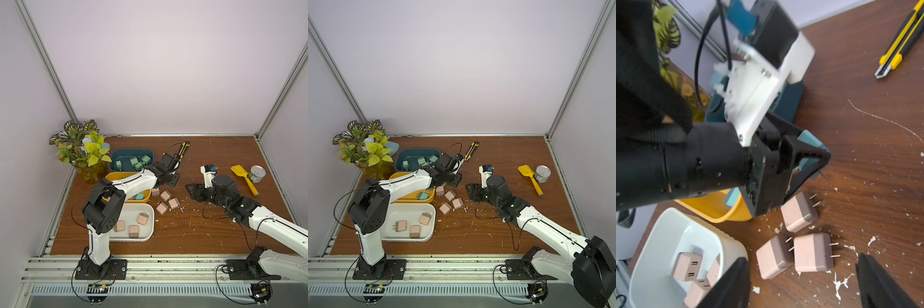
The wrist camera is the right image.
Question: How wide does the hand have to open to take the loose pink plugs located at <813, 252>?
a. 0.022m
b. 0.033m
c. 0.050m
Answer: c

Question: At what distance from the camera does the loose pink plugs located at <813, 252> appear?
a. 0.236m
b. 0.124m
Answer: a

